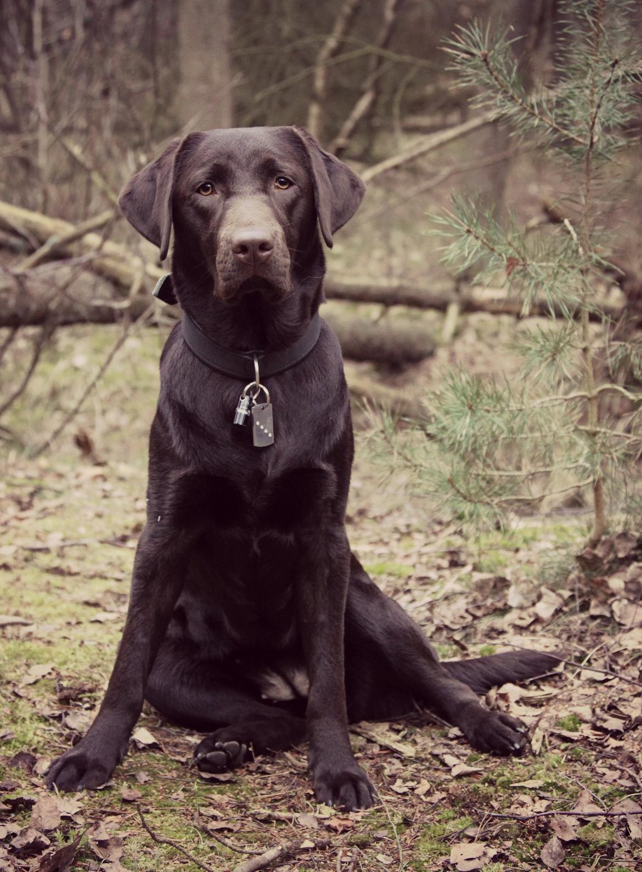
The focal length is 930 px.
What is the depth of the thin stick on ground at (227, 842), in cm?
231.4
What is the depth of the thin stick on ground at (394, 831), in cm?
237.3
